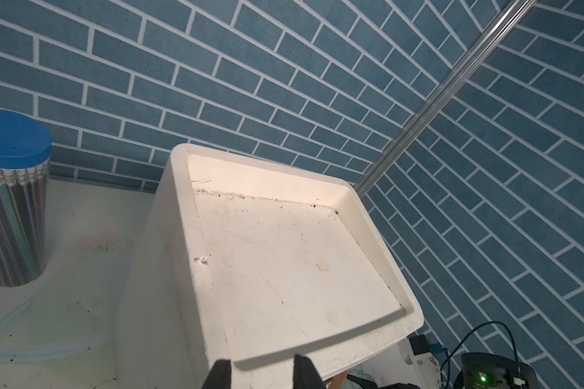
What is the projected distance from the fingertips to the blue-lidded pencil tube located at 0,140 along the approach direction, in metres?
Something like 0.184 m.
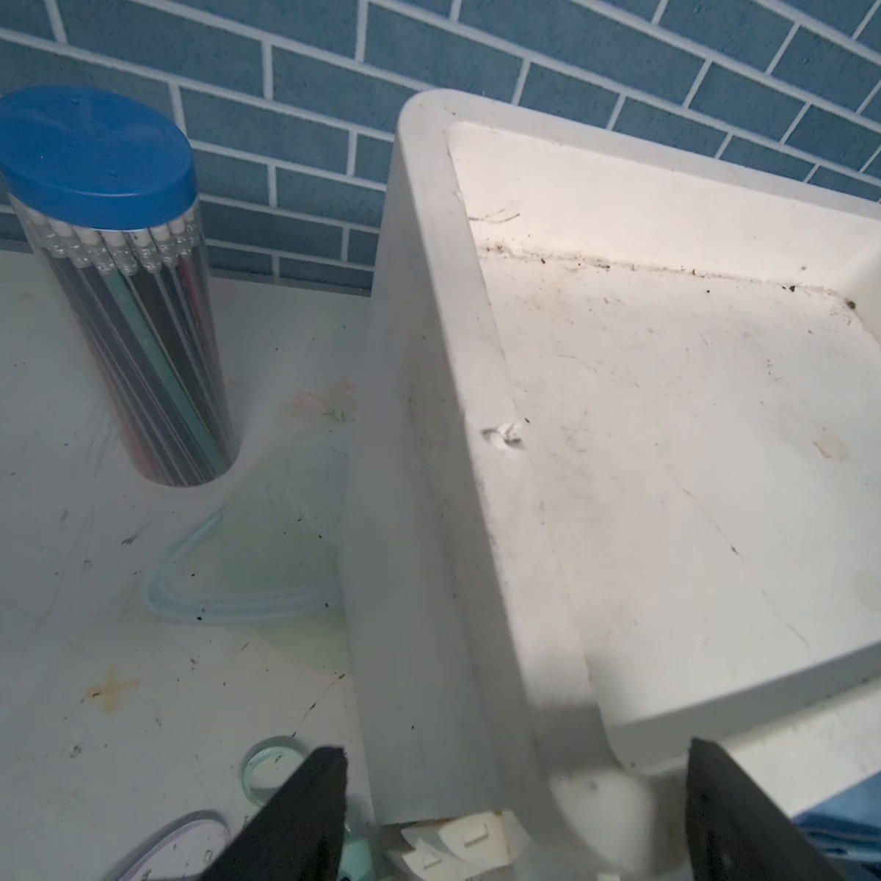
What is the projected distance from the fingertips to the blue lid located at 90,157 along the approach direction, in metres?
Something like 0.163 m.
